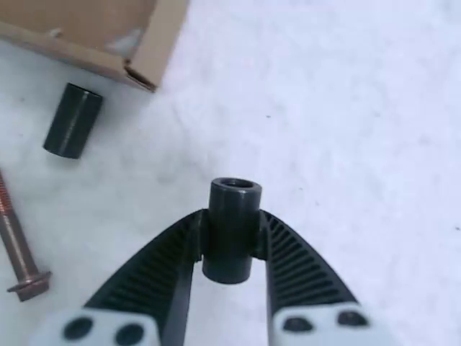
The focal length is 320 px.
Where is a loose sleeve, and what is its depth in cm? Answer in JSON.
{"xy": [72, 121], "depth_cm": 15.4}
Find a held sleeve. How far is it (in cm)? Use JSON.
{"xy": [234, 241], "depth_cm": 11.7}
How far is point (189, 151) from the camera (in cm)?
16.2
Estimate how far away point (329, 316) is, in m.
0.08
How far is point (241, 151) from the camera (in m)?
0.16
